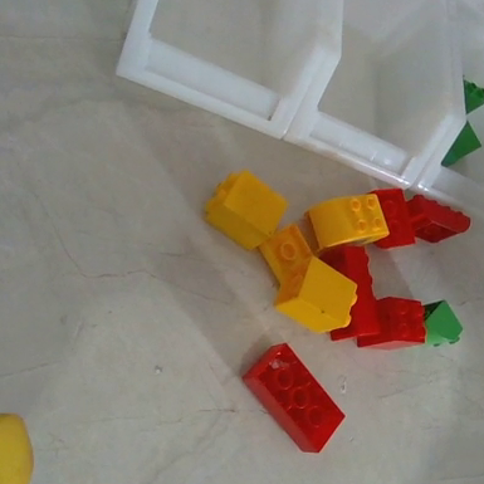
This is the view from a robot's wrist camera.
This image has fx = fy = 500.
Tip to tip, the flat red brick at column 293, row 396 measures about 68 millimeters.
